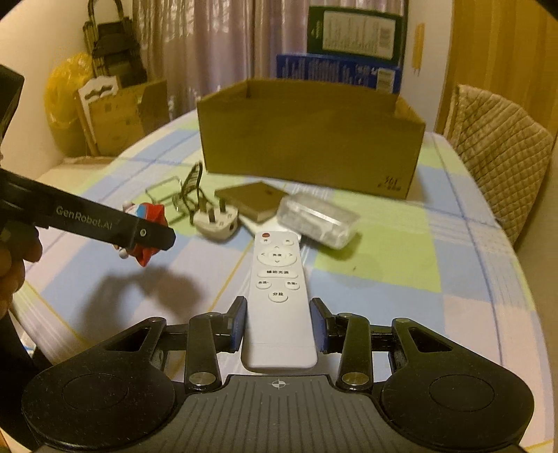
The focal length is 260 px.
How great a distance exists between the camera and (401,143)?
31.4cm

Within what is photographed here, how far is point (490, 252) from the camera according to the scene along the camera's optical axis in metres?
0.287

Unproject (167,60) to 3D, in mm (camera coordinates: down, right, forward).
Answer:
(-1318, -803, 1436)

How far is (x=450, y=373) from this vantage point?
5.1 cm

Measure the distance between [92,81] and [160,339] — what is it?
5.670 ft

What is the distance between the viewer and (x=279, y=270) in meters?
0.158

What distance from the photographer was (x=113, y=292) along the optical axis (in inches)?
9.39

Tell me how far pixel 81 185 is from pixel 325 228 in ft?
1.597

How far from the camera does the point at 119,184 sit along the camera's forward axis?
16.23 inches

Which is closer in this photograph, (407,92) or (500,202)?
(500,202)

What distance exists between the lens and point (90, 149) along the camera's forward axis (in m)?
1.166

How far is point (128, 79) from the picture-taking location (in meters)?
1.449

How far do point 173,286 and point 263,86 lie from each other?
1.494 feet

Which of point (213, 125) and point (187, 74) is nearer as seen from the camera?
point (213, 125)

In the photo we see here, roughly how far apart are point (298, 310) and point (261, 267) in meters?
0.040

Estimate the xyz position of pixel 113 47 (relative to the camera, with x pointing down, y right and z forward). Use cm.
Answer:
(-138.1, -117.5, 117.8)

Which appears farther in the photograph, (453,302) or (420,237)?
(420,237)

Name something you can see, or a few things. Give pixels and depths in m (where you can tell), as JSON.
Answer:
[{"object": "yellow bag", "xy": [66, 94]}, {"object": "white remote control", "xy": [278, 289], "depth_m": 0.145}]
